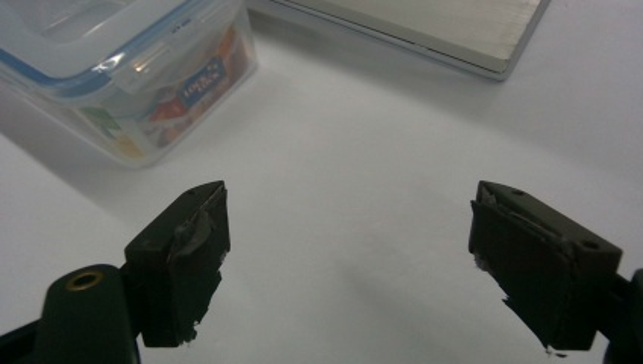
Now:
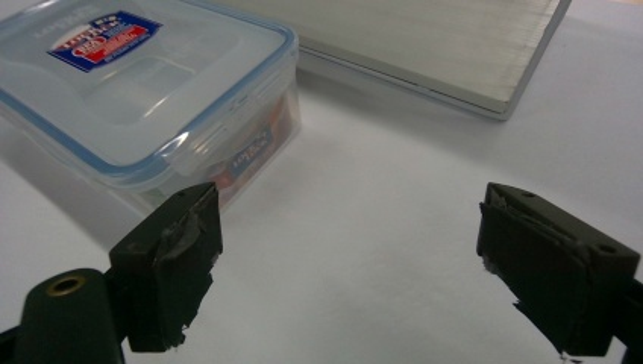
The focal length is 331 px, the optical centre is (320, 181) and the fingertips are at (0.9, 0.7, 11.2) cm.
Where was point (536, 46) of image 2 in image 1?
[537, 3]
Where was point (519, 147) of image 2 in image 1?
[517, 108]
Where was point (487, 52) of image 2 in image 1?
[487, 9]
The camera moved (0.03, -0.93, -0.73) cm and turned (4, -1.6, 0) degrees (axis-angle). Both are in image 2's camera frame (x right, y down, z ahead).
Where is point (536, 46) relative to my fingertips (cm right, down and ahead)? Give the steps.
In image 1: (537, 3)
Lens distortion: small
With the camera's turn undone = (537, 3) rotated by (-4, 1.6, 0) degrees = (543, 29)
Shift in y = 29 − 46 = -17 px
Pixels from centre = 29 − 181 = -152 px
Depth = (focal length × move down − pixels from centre × move ahead) ÷ shift = (331 × (-0.93) − (-152) × (-0.73)) ÷ (-17) = (-307.83 − 110.96) ÷ (-17) = -418.79 ÷ (-17) = 24.6 cm
Right of the camera ≈ 16.2 cm
Down from the camera ≈ -10.2 cm
From the fingertips = (right, down, depth) − fingertips = (16.2, -10.2, 24.6) − (0.9, 0.7, 11.2) = (15.3, -10.9, 13.4) cm
Would the fingertips close on that exact spot? no
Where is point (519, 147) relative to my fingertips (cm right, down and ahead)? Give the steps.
In image 1: (517, 108)
Lens distortion: small
With the camera's turn undone = (517, 108) rotated by (-4, 1.6, 0) degrees = (527, 131)
Shift in y = 131 − 147 = -16 px
Pixels from centre = 131 − 181 = -50 px
Depth = (focal length × move down − pixels from centre × move ahead) ÷ shift = (331 × (-0.93) − (-50) × (-0.73)) ÷ (-16) = (-307.83 − 36.5) ÷ (-16) = -344.33 ÷ (-16) = 21.5 cm
Right of the camera = (x − centre x) × depth ÷ focal length = (519 − 320) × 21.5 ÷ 331 = 12.9 cm
Down from the camera = (y − centre y) × depth ÷ focal length = (147 − 181) × 21.5 ÷ 331 = -2.2 cm
From the fingertips = (right, down, depth) − fingertips = (12.9, -2.2, 21.5) − (0.9, 0.7, 11.2) = (12.0, -2.9, 10.3) cm
Would the fingertips close on that exact spot? no
